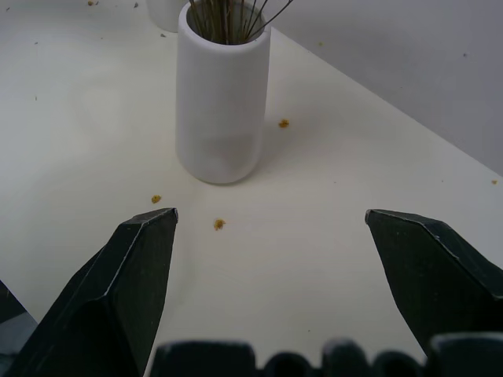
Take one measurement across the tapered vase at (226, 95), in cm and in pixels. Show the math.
Real span ≈ 7.0 cm
Opposite edges: (176, 93), (266, 98)
Span in the image = √((266 - 176)² + (98 - 93)²) = 90 px
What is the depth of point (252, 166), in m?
0.288
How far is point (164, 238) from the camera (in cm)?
9.2
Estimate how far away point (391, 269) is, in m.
0.089
